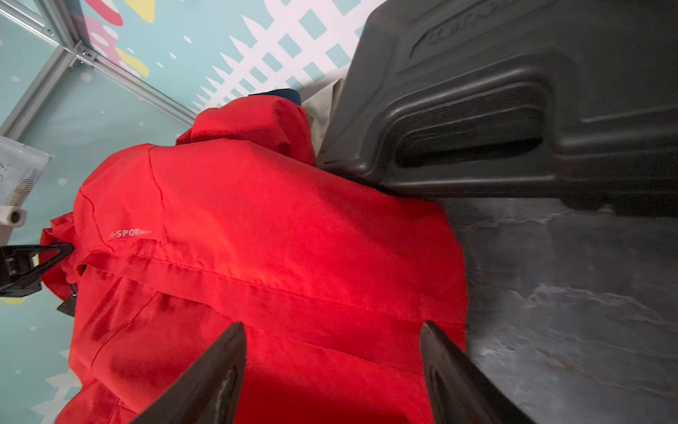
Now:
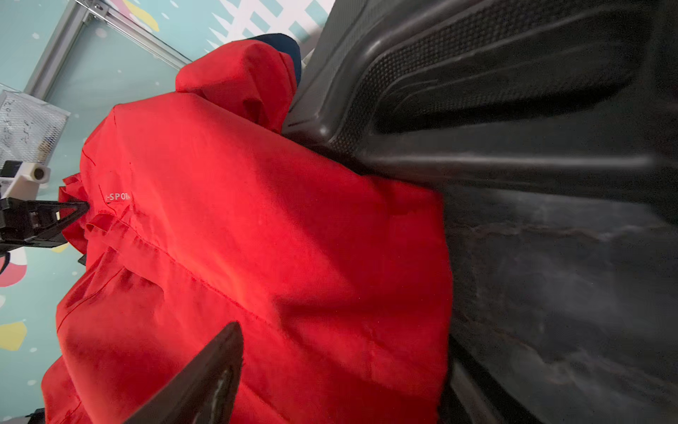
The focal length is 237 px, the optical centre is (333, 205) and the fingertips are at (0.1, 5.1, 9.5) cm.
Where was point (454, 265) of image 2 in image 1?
[462, 248]
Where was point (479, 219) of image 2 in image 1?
[470, 220]
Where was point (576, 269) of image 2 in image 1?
[532, 241]
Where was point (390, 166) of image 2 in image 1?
[414, 188]
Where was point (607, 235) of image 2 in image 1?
[544, 219]
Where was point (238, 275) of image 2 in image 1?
[313, 273]
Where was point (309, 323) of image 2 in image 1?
[372, 293]
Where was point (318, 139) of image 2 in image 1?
[357, 172]
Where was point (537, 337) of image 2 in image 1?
[517, 284]
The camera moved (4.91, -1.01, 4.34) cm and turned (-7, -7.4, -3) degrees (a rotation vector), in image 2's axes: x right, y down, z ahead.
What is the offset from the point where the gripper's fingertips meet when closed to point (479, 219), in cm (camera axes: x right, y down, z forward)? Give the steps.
Match in image 1: (470, 220)
Lens distortion: small
With the camera's turn undone = (470, 220) rotated by (7, 7.4, 3) degrees = (514, 200)
Parallax in x = 514 − 479 = 35 px
Pixels from centre = 514 − 333 = 181 px
Depth = (focal length × move right − pixels from centre × move ahead) ÷ parallax = (237 × 4.91 − 181 × 4.34) ÷ 35 = (1163.67 − 785.54) ÷ 35 = 378.13 ÷ 35 = 10.8 cm
Right of the camera = (x − centre x) × depth ÷ focal length = (479 − 333) × 10.8 ÷ 237 = 6.7 cm
Down from the camera = (y − centre y) × depth ÷ focal length = (219 − 205) × 10.8 ÷ 237 = 0.6 cm
From the fingertips = (right, down, depth) − fingertips = (6.7, 0.6, 10.8) − (0.1, 5.1, 9.5) = (6.6, -4.5, 1.3) cm
Between the fingers? no
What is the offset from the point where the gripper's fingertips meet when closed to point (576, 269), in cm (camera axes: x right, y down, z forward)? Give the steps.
Match in image 1: (532, 241)
Lens distortion: small
With the camera's turn undone = (532, 241) rotated by (7, 7.4, 3) degrees = (585, 227)
Parallax in y = 227 − 269 = -42 px
Pixels from centre = 227 − 205 = 22 px
Depth = (focal length × move down − pixels from centre × move ahead) ÷ parallax = (237 × (-1.01) − 22 × 4.34) ÷ (-42) = (-239.37 − 95.48) ÷ (-42) = -334.85 ÷ (-42) = 8.0 cm
Right of the camera ≈ 8.3 cm
Down from the camera ≈ 2.0 cm
From the fingertips = (right, down, depth) − fingertips = (8.3, 2.0, 8.0) − (0.1, 5.1, 9.5) = (8.2, -3.1, -1.5) cm
Between the fingers? no
